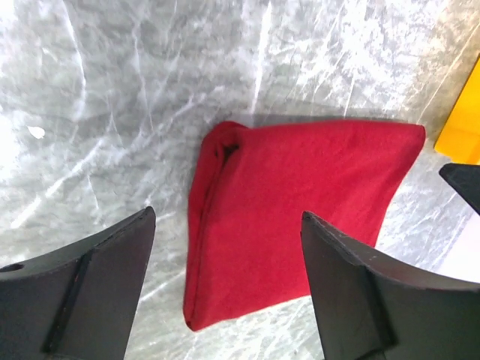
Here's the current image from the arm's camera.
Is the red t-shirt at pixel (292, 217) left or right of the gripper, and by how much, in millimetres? 55 millimetres to the right
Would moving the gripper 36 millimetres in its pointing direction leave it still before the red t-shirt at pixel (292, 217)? yes
